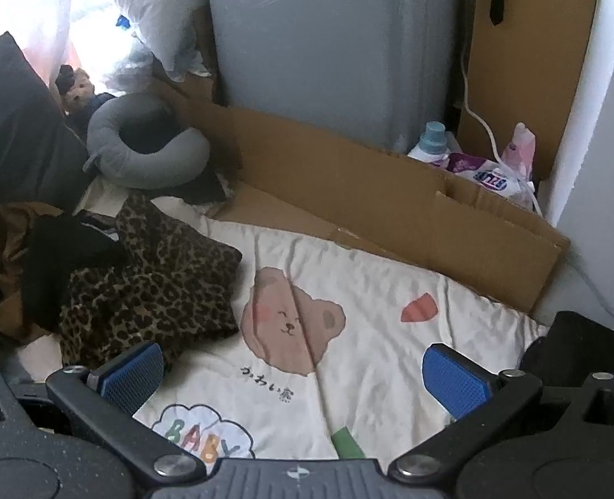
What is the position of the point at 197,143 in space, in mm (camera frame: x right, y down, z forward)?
(-257, -247, 917)

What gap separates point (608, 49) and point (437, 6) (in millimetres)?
373

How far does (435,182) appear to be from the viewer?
665 millimetres

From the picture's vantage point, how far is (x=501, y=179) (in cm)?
66.3

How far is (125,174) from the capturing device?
85.1 centimetres

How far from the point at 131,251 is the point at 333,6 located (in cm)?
58.9

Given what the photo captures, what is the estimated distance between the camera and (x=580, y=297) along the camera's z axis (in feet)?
2.04

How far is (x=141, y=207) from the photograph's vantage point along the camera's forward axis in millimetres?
807

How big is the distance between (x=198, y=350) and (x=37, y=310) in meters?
0.31

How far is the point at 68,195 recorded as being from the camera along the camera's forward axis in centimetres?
83.7

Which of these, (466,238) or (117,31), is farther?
(117,31)

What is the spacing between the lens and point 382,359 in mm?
661

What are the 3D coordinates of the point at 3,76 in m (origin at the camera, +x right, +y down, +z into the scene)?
(-0.665, -0.379, 0.657)

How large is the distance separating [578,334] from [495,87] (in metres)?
0.55

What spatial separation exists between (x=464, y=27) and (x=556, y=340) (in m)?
0.75

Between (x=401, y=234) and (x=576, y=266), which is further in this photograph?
(x=401, y=234)

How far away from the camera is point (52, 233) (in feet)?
2.17

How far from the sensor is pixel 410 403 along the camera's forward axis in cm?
60.0

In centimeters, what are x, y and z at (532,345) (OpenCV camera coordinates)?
(40.3, 17.1, 64.0)

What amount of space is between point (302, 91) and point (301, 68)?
53 millimetres
